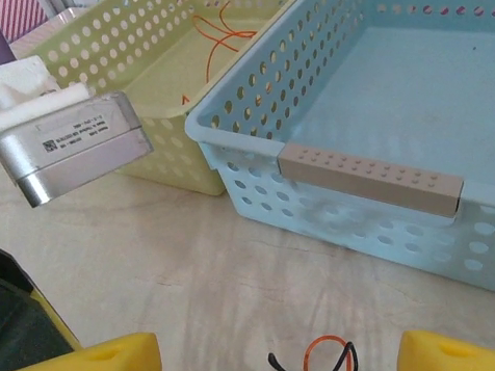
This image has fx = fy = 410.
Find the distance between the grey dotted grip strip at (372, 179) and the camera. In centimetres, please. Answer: About 16.8 cm.
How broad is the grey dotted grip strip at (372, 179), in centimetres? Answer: About 1.6 cm.
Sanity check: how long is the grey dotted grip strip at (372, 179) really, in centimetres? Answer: About 7.8 cm.
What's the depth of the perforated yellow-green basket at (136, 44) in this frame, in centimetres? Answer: About 44.0 cm.
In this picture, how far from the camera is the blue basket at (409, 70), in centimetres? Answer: About 35.6 cm.
